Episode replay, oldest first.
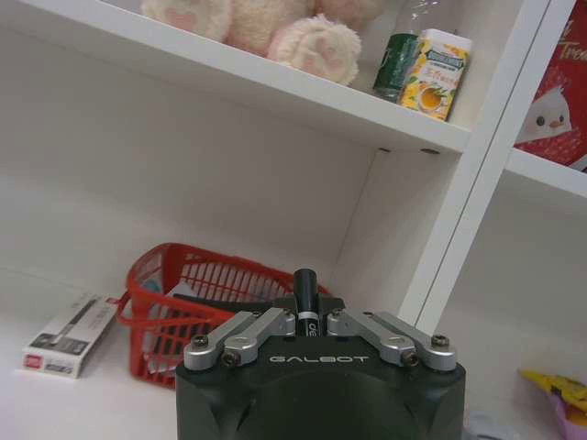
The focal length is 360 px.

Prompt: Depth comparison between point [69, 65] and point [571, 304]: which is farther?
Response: point [571, 304]

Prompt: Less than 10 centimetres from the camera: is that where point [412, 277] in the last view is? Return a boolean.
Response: false

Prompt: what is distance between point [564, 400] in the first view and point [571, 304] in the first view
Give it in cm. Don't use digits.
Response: sixteen centimetres

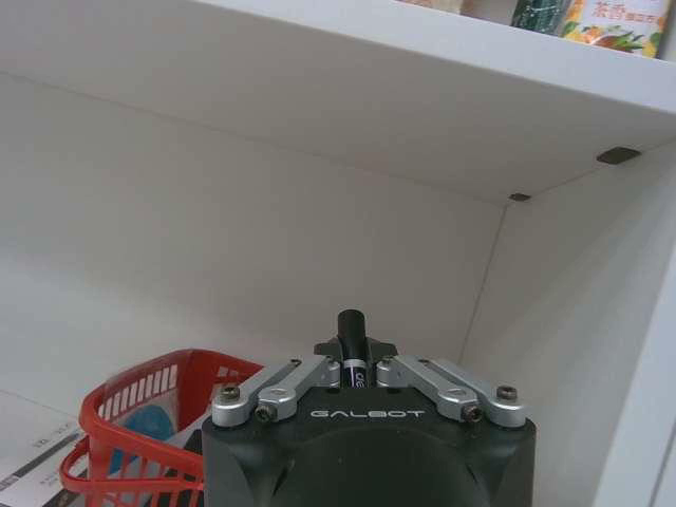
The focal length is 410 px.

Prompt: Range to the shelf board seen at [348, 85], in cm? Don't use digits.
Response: twenty-one centimetres

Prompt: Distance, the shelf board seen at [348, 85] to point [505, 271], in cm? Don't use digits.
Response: twenty-one centimetres

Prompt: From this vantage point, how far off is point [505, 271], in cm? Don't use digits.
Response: thirty-four centimetres

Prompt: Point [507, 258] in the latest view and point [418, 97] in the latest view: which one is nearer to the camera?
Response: point [418, 97] in the latest view

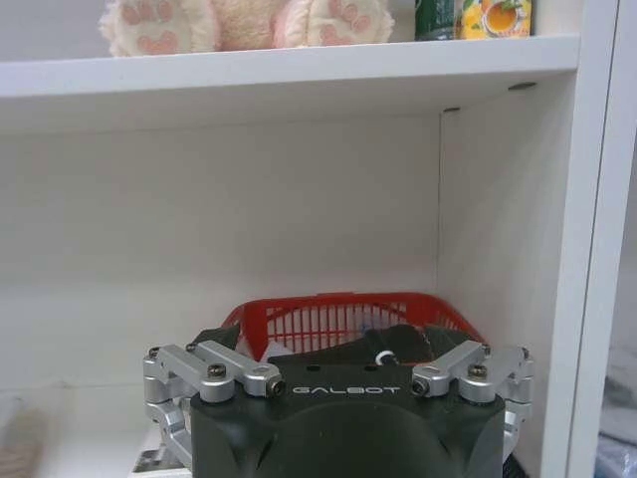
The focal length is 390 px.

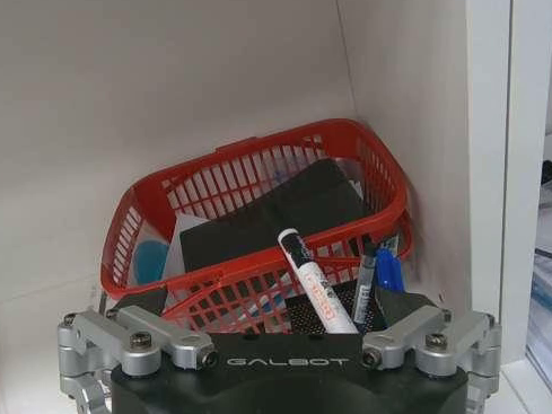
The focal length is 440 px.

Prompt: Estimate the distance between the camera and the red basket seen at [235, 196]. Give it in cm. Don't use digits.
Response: forty-nine centimetres

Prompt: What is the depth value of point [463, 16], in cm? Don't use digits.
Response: nineteen centimetres

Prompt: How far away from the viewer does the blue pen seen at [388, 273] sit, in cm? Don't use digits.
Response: twenty-six centimetres

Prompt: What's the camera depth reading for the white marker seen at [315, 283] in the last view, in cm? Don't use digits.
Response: twenty-eight centimetres

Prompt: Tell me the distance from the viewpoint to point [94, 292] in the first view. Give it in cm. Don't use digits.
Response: fifty-four centimetres

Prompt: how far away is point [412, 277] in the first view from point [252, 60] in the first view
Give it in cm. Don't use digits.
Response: twenty-two centimetres

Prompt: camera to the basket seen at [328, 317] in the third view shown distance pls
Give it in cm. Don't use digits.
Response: forty-nine centimetres

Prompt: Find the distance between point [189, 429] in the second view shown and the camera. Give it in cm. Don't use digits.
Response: thirty-seven centimetres

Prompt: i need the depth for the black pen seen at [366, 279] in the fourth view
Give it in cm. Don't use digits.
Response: twenty-eight centimetres

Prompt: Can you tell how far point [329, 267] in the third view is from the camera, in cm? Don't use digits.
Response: forty-nine centimetres

